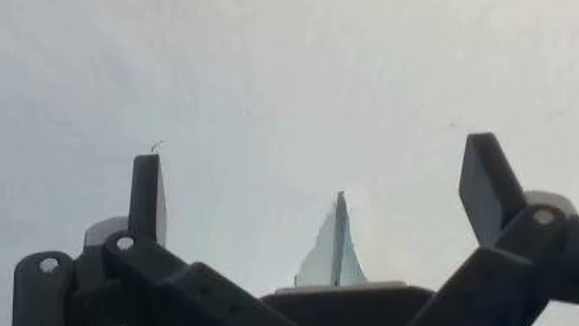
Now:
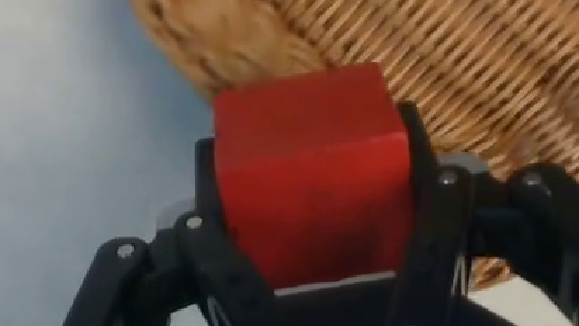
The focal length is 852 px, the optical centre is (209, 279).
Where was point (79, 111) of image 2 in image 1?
out of view
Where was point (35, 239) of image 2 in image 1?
out of view
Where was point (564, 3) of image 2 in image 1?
out of view
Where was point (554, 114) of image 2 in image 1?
out of view
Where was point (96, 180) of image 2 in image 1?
out of view
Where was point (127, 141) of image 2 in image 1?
out of view
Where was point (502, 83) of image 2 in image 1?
out of view
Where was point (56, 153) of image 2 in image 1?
out of view
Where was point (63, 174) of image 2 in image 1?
out of view
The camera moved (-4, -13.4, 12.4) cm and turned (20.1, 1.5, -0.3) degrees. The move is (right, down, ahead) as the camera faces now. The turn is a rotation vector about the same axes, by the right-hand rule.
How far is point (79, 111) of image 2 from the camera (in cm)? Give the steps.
Same point in image 1: out of view, so can't triangulate
Depth ~ 36.6 cm
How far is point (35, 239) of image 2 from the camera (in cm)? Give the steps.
Same point in image 1: out of view, so can't triangulate
Depth ~ 39.4 cm
